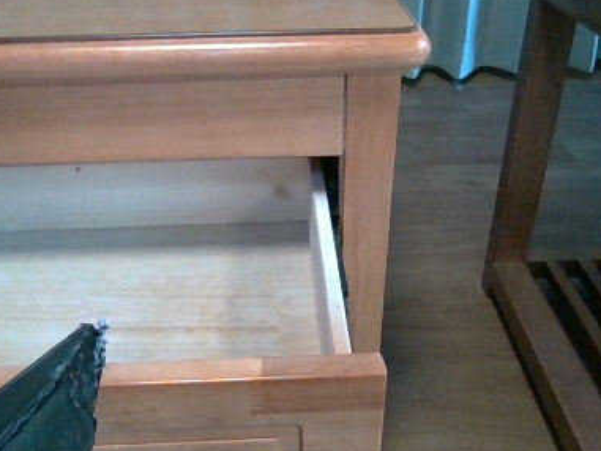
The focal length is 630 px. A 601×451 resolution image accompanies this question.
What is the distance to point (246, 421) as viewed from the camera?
0.984ft

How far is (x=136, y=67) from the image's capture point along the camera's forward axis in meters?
0.39

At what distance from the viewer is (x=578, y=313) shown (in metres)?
0.82

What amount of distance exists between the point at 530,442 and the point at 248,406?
0.54 meters

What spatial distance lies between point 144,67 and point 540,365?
59.0cm

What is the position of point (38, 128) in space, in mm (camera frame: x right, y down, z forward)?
(-179, -67, 424)

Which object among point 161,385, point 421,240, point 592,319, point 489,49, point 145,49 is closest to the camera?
point 161,385

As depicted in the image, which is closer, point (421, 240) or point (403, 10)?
point (403, 10)

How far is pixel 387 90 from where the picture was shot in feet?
1.38

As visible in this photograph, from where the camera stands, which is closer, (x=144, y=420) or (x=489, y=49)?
(x=144, y=420)

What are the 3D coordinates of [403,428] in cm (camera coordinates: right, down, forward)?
(12.0, 23.7, 74.6)

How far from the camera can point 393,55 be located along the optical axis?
0.40 m

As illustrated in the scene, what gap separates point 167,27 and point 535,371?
59.5cm

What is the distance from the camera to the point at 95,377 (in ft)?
0.32

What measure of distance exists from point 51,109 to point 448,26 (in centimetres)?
134.2

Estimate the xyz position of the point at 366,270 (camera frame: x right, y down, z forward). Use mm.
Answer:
(53, 36, 506)

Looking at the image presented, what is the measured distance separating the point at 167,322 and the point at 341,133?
18.8 centimetres

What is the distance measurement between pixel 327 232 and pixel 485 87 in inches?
50.44

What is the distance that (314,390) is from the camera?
290 millimetres

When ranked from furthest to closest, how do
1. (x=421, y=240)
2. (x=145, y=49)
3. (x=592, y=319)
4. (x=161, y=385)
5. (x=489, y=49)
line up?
(x=489, y=49)
(x=421, y=240)
(x=592, y=319)
(x=145, y=49)
(x=161, y=385)

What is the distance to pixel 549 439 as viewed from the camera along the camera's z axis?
2.386 feet

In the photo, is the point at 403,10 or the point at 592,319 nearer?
the point at 403,10

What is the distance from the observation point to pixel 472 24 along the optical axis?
157.7cm
